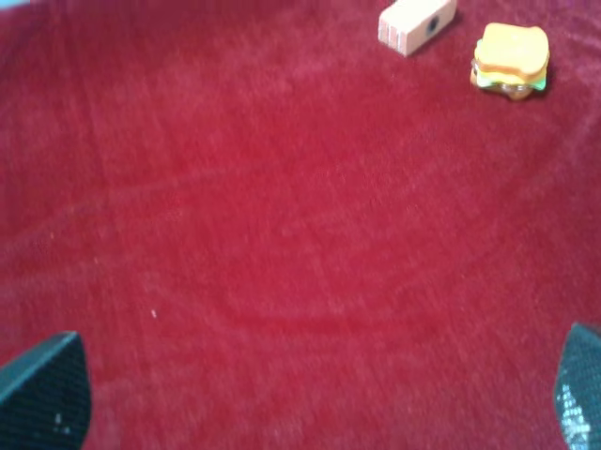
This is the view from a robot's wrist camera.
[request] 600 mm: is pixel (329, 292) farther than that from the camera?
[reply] no
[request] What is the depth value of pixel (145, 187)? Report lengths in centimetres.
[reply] Approximately 45.6 cm.
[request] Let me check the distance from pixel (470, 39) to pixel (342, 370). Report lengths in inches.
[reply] Roughly 12.4 in in a straight line.
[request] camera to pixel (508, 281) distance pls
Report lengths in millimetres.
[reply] The camera is 392 mm from pixel (508, 281).
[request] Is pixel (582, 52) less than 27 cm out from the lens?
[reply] no
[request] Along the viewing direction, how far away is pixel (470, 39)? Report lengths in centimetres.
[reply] 50.5 cm, roughly.
